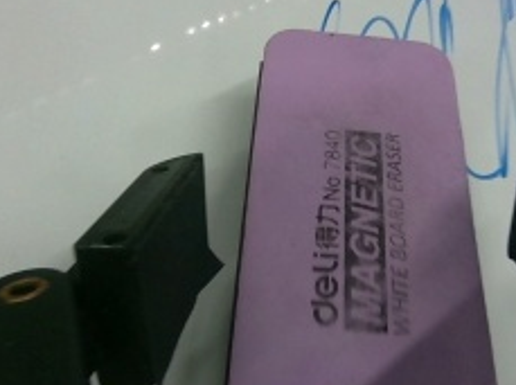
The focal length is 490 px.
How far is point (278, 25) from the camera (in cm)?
16.9
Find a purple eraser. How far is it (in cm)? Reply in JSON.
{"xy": [363, 365], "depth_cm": 7.9}
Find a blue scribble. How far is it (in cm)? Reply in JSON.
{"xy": [510, 70], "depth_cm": 17.1}
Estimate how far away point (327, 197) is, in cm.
9.4
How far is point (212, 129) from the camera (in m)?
0.145
